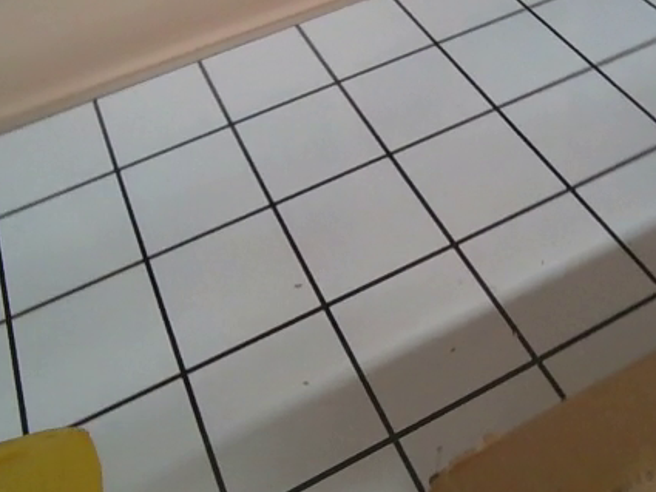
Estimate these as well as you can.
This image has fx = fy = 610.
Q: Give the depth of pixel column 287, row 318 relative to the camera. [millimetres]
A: 412 mm
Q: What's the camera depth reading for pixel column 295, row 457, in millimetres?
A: 359 mm
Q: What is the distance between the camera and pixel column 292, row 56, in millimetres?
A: 568 mm
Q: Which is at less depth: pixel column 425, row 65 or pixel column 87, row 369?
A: Pixel column 87, row 369
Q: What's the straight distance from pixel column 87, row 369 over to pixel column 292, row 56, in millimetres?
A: 323 mm
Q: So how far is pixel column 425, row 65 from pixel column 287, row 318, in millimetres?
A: 267 mm
